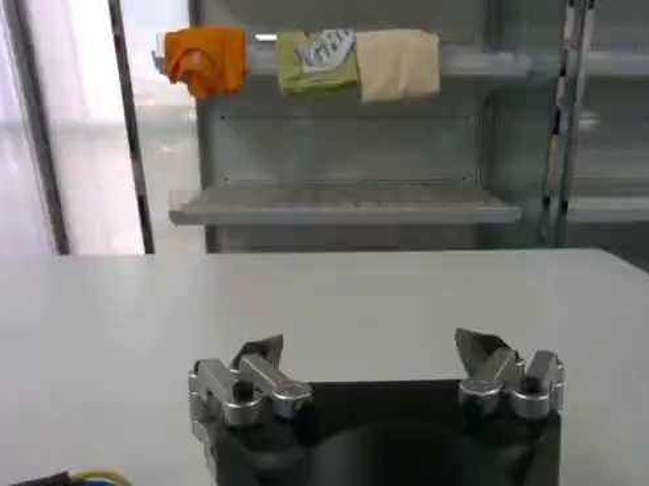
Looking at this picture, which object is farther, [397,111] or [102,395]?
[397,111]

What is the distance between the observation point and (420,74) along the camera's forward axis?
1.017 metres

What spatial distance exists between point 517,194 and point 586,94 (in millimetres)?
532

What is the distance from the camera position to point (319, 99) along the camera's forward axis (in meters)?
1.408

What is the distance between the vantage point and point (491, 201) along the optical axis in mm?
1180

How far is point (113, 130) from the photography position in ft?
5.579

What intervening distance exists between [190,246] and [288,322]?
53.72 inches

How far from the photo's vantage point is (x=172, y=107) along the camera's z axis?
1.633m

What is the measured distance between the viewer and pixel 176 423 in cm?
27.5

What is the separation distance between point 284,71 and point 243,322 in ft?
2.561

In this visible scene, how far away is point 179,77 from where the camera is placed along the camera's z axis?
1.052 metres

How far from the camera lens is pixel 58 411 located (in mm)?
292

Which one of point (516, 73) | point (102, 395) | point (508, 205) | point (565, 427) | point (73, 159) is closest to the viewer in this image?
point (565, 427)

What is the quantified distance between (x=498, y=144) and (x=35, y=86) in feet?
5.428

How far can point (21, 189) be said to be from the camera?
71.59 inches

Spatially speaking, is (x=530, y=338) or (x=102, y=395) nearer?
(x=102, y=395)

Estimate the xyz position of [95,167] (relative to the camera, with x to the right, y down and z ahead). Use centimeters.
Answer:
(-86.9, -28.9, 174.9)

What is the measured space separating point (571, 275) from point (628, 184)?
3.654 ft

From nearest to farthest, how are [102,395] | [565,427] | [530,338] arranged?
[565,427] → [102,395] → [530,338]

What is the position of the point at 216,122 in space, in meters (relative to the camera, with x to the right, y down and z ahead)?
(-0.345, -0.388, 1.451)

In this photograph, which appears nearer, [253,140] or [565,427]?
[565,427]

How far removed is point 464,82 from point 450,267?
0.722m

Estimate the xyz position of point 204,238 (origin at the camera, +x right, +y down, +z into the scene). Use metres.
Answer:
(-0.436, -0.016, 1.647)
